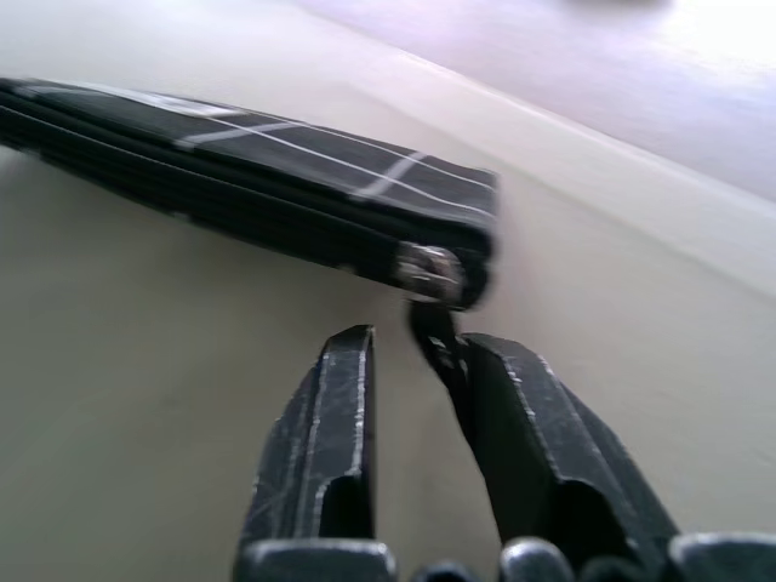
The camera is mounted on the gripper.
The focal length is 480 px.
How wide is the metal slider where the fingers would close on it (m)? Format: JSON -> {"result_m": 0.013}
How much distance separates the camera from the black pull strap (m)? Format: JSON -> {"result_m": 0.095}
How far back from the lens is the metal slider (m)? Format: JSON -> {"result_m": 0.090}
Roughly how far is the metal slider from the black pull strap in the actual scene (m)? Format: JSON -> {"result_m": 0.017}
